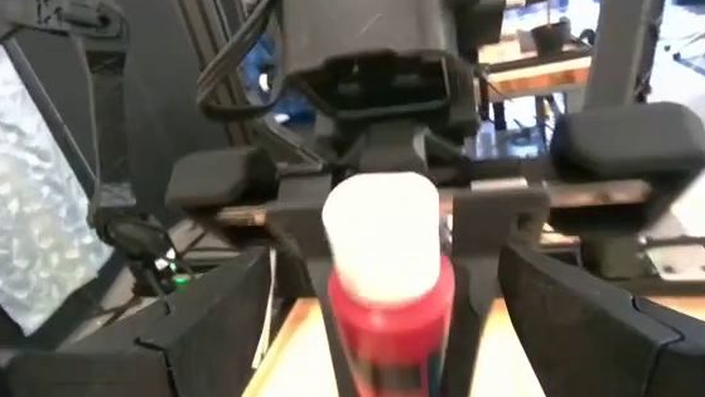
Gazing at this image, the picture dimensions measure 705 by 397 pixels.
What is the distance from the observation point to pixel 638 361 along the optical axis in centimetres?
6.2

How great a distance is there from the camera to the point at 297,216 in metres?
0.143

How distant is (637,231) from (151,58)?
3.006m

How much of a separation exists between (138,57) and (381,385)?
297.6 cm

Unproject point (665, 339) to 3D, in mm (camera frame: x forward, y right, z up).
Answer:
(60, 47, -21)

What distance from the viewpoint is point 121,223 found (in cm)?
57.4

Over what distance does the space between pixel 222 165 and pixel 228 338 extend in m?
0.090

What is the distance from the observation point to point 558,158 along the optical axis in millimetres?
138

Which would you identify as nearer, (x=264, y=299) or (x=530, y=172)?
(x=264, y=299)

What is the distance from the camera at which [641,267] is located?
39.2 cm

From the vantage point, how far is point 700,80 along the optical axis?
2.964 m

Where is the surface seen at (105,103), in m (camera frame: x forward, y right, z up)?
(0.537, -0.324, 0.124)

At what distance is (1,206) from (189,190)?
222.5cm

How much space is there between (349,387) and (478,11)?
0.376ft

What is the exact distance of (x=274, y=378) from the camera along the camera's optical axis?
41.6 cm

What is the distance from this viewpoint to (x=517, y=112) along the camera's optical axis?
101.20 inches

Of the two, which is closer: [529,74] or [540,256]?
[540,256]

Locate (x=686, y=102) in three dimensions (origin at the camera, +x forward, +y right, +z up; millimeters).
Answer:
(2658, 2197, 630)

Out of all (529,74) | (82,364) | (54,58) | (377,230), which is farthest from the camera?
(54,58)

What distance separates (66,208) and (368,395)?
2.523 meters

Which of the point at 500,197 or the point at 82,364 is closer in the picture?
the point at 82,364

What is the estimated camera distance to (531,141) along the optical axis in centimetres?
228.8

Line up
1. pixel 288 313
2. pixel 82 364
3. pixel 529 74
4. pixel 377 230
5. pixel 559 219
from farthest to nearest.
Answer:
pixel 529 74, pixel 288 313, pixel 559 219, pixel 377 230, pixel 82 364
